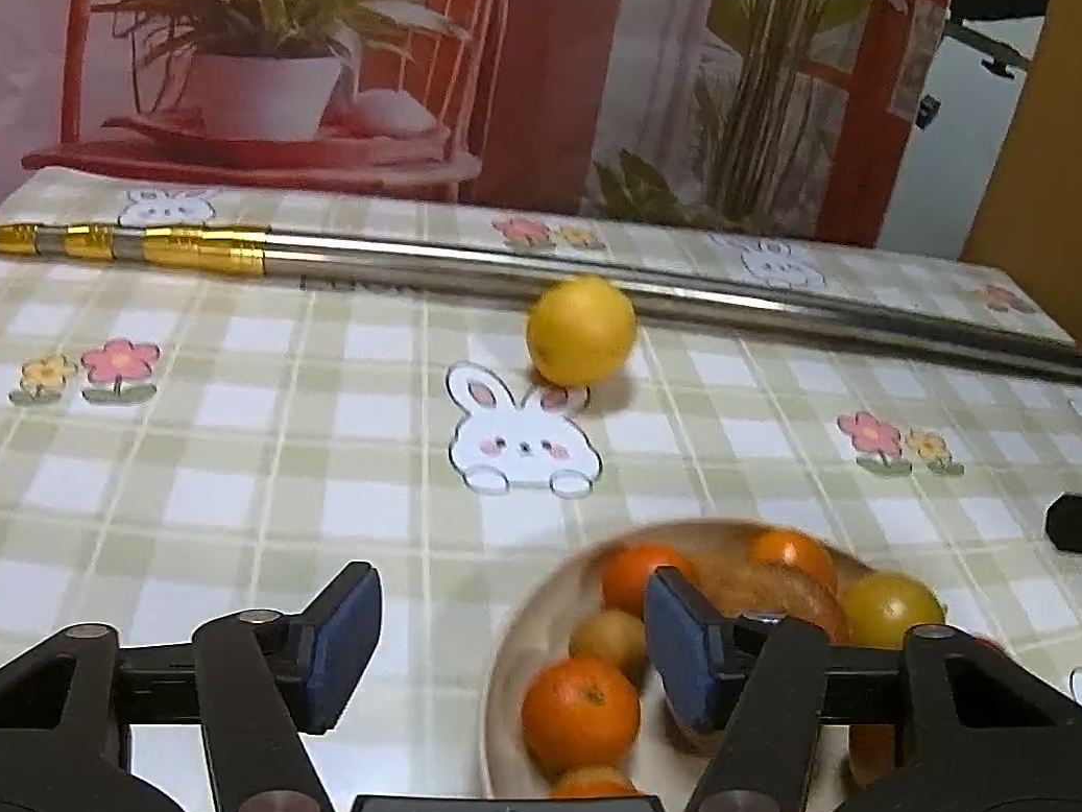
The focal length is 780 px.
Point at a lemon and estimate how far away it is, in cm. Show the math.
Location: (578, 333)
Edge pixels: (530, 356), (631, 306)
Size in pixels = √((631 - 530)² + (356 - 306)²) = 113 px
Physical size ≈ 5.8 cm
Depth = focal length × physical size / size in pixels = 780 × 5.8 / 113 = 40.0 cm
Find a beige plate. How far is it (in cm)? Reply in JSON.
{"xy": [537, 635], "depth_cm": 25.6}
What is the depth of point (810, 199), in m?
0.836
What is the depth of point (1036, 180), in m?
0.644
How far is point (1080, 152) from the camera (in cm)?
59.3
